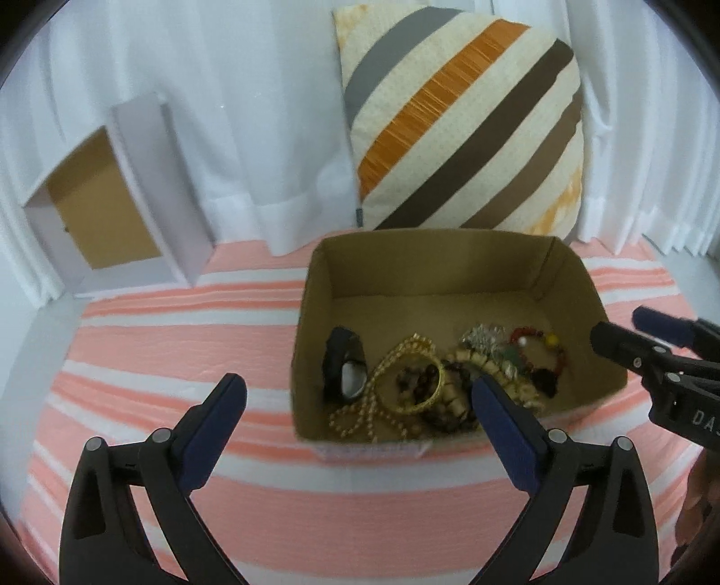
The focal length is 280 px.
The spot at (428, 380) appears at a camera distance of 24.6 cm.
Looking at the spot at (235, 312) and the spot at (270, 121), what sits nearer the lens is the spot at (270, 121).
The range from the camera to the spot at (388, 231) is 27.3 cm.
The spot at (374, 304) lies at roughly 33.2 cm from the camera.
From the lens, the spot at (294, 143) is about 32.0 cm away.
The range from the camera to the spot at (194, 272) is 39.8 cm.
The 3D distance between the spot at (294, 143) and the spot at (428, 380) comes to 32.6 cm.
